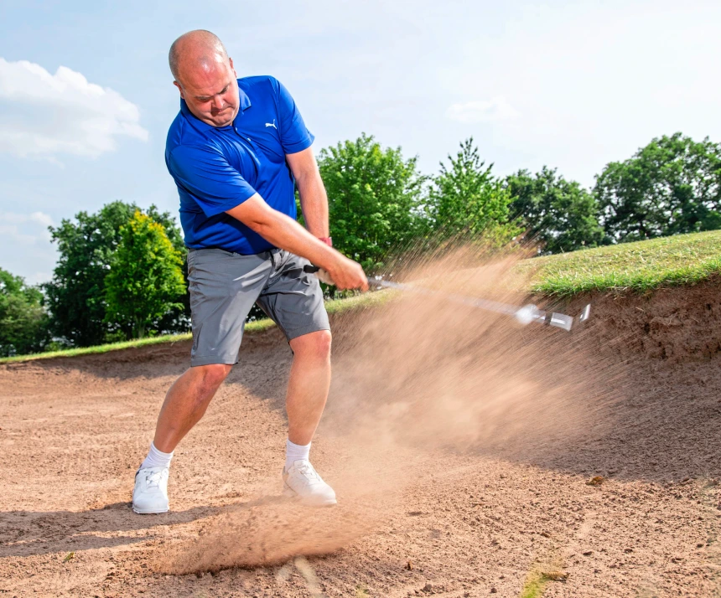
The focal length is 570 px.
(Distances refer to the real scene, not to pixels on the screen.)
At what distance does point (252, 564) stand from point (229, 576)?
0.12m

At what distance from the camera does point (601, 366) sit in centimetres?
488

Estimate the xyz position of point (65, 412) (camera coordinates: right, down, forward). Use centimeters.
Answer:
(-402, 155, 785)

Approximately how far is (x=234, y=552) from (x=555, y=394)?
3.09 meters

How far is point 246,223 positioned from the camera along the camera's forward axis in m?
2.97

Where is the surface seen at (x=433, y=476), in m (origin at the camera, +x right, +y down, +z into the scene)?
(0.47, 1.15, 3.71)

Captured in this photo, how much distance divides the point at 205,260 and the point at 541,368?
3.24 m

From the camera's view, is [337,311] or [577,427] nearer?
[577,427]

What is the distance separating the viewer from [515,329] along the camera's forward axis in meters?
5.63

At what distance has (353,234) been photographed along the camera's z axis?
103 ft

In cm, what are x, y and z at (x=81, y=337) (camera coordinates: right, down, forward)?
(-2145, 300, 4422)

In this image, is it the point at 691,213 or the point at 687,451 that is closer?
the point at 687,451

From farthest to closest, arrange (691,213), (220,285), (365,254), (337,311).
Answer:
(691,213), (365,254), (337,311), (220,285)

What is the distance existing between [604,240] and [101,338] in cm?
3943

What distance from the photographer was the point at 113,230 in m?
44.4

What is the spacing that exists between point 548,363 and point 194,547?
352 centimetres

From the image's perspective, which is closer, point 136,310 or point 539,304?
point 539,304

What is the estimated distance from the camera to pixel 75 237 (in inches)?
1762

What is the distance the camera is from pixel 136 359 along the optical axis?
10.4m

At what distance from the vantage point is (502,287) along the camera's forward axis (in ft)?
20.6

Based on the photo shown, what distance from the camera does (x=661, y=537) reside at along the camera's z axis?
2541 millimetres

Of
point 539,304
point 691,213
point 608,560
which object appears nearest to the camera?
point 608,560

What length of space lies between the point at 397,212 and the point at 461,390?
28447 mm
